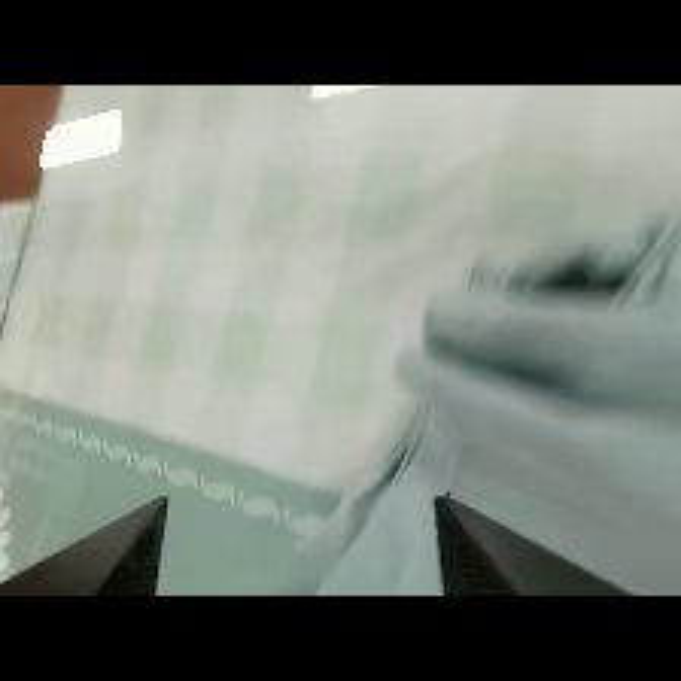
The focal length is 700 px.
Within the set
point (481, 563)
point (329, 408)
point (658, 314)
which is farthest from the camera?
point (329, 408)

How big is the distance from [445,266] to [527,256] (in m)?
0.039

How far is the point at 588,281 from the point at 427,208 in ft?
0.286

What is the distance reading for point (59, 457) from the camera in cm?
52.5

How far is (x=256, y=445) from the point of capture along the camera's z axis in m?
0.379

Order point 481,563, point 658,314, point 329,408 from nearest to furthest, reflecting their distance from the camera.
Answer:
point 481,563
point 658,314
point 329,408

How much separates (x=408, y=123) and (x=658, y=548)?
22.2 cm

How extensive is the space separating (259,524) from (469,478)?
12.3 cm

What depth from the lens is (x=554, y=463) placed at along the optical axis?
0.866 ft

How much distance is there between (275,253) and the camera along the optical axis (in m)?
0.396

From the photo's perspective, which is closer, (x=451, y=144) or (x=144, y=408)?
(x=451, y=144)

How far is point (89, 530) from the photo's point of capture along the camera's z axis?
47.5cm

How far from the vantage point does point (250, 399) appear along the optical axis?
390 millimetres

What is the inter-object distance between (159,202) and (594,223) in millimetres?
320

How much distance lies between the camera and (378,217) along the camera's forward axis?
345mm

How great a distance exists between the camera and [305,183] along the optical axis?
1.271 ft

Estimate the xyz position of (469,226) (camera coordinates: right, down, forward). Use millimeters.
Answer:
(76, -67, 306)

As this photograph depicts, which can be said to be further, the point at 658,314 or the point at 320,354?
the point at 320,354

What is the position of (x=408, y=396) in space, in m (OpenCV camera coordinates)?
(0.051, 0.008, 0.316)

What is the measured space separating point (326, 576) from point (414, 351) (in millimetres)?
113

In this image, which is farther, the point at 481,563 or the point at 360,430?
the point at 360,430

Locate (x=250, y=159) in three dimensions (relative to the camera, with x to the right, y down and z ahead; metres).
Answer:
(-0.027, -0.134, 0.426)

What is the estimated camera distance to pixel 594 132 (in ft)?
0.900
